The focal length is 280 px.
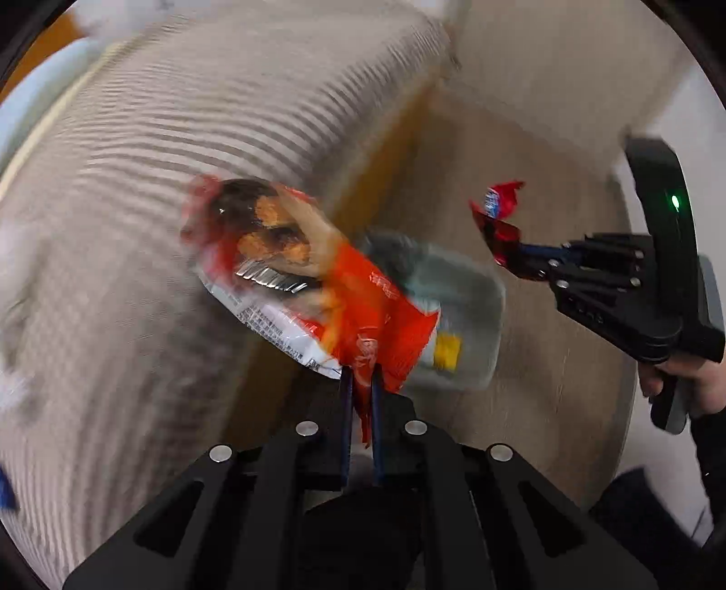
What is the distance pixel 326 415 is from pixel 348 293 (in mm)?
48

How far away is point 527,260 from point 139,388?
0.25 m

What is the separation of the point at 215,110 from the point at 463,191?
709 millimetres

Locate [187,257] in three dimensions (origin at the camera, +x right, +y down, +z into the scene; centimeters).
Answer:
(-8.8, -2.5, 12.3)

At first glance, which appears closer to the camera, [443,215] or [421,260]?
[421,260]

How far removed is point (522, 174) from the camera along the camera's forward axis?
76.4 cm

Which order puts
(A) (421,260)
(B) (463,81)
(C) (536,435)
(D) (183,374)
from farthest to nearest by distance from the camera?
(B) (463,81) → (C) (536,435) → (A) (421,260) → (D) (183,374)

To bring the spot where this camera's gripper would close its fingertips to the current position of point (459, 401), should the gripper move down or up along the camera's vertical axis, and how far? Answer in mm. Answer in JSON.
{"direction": "down", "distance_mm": 168}

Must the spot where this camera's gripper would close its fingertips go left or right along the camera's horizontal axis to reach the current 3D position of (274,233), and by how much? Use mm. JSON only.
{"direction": "left", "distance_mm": 35}

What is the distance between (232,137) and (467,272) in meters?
0.38

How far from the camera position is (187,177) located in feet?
0.43

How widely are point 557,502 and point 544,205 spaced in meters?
0.96

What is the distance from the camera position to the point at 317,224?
118 mm

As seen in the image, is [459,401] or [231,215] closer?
[231,215]

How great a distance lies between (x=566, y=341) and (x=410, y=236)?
1.661ft

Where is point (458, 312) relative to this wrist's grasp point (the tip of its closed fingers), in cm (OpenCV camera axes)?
(19.0, -2.1, 38.7)

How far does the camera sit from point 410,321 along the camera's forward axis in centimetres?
12.8

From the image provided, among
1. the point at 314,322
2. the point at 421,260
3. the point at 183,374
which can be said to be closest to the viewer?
the point at 314,322

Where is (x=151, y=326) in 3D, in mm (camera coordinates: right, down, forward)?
(-104, 11, 112)

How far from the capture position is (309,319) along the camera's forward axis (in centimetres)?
10.4

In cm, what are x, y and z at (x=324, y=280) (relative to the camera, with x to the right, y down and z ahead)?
(-1.4, -1.0, 10.9)

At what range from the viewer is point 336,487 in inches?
2.44

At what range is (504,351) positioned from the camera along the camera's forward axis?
57.8cm

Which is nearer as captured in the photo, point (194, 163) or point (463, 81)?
point (194, 163)

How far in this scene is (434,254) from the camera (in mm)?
413

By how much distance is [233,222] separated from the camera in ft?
0.36

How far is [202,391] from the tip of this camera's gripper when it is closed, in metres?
0.10
